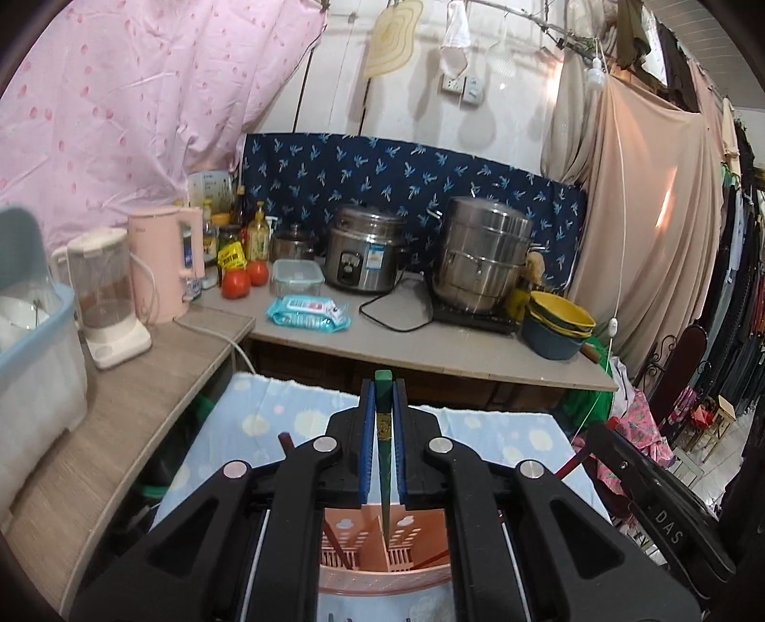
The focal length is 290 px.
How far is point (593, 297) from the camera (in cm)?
101.2
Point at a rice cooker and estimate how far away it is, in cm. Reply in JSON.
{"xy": [365, 255], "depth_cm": 86.2}
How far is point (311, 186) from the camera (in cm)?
106.5
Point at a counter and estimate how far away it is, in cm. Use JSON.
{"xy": [431, 345], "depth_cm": 73.2}
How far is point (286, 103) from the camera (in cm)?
99.1
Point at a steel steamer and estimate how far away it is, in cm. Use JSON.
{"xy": [486, 253], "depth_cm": 76.8}
